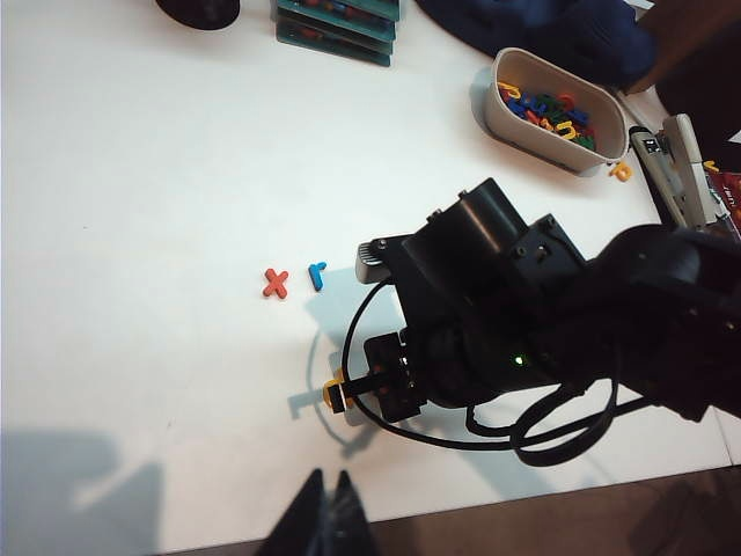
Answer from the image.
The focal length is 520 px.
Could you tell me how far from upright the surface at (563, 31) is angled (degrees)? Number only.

17

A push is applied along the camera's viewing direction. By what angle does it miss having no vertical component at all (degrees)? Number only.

59

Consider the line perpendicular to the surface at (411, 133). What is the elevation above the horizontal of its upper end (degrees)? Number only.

90

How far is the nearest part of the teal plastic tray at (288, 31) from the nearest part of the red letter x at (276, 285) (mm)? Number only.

267

